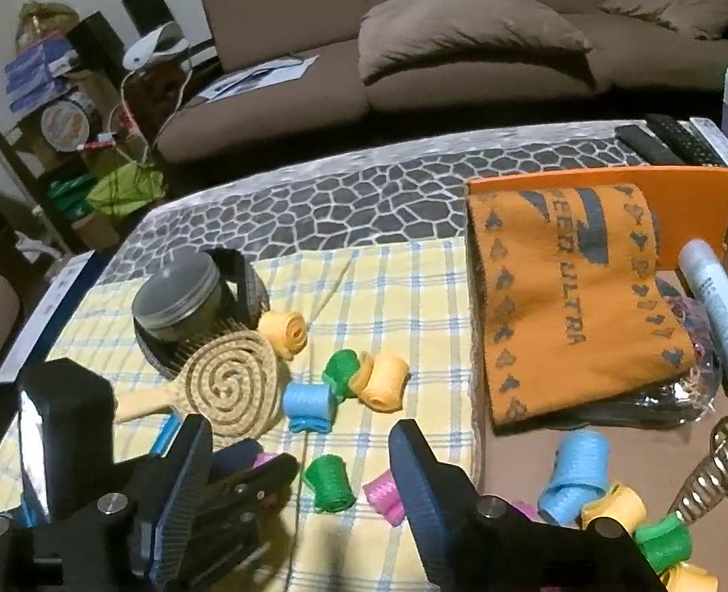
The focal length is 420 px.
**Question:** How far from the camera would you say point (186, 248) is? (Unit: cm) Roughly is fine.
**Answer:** About 47 cm.

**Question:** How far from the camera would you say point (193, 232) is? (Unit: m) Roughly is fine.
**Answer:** 0.50 m from the camera.

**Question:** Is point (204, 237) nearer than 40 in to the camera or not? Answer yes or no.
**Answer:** Yes

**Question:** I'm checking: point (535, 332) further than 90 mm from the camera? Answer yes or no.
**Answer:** Yes

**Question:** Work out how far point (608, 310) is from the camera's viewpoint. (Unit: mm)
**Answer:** Roughly 222 mm.

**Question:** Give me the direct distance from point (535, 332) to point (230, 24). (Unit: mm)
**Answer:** About 1547 mm, straight-line.

